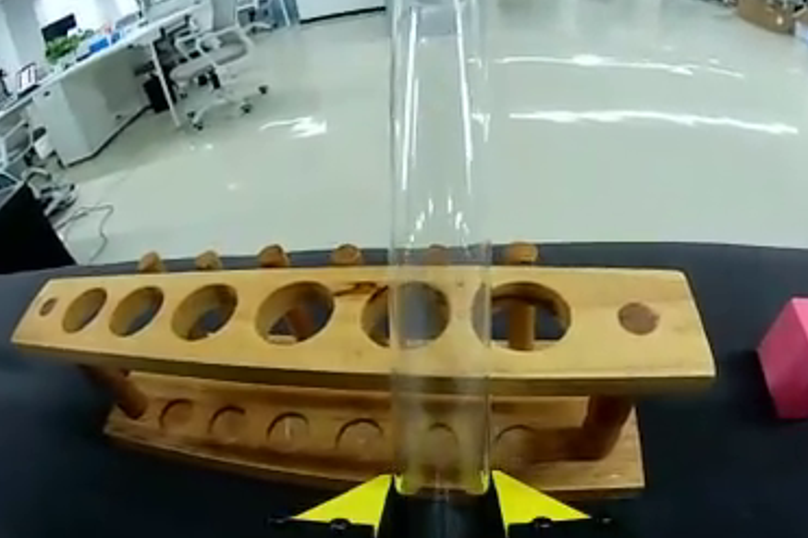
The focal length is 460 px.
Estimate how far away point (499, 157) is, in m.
1.855
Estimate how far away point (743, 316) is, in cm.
20.7
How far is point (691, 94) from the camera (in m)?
2.320
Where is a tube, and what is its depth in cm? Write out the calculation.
Position in the image: (443, 255)
Opposite edges: (392, 346), (486, 347)
Size in the image = √((486 - 392)² + (347 - 346)²) = 94 px
True size ≈ 1.9 cm
Depth = focal length · true size / size in the image = 460 · 1.9 / 94 = 9.3 cm
